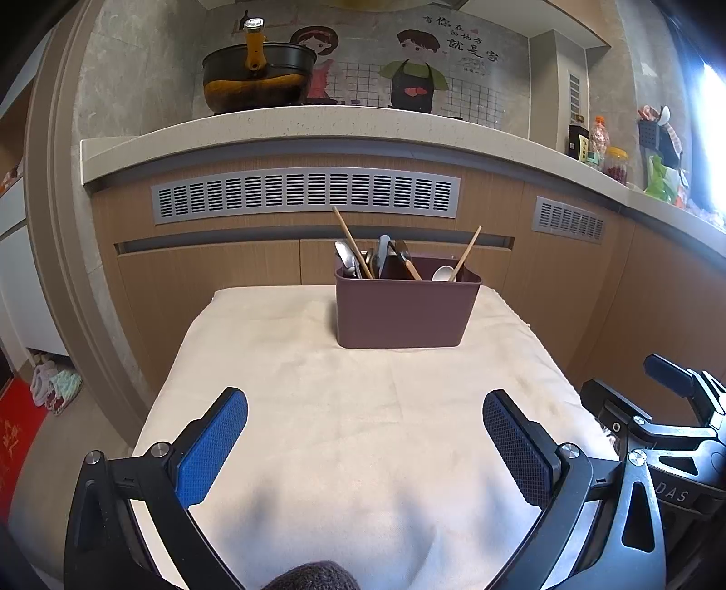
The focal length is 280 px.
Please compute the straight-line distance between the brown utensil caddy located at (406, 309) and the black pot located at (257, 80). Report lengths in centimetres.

59.6 centimetres

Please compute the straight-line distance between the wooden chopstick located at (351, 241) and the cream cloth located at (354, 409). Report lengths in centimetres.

21.7 centimetres

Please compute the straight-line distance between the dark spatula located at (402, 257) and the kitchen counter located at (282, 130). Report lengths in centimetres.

28.0 centimetres

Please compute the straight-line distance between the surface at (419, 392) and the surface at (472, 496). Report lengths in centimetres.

13.8 centimetres

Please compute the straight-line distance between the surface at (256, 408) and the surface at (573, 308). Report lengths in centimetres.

81.8 centimetres

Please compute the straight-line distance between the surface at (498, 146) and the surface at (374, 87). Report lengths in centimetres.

65.7 centimetres

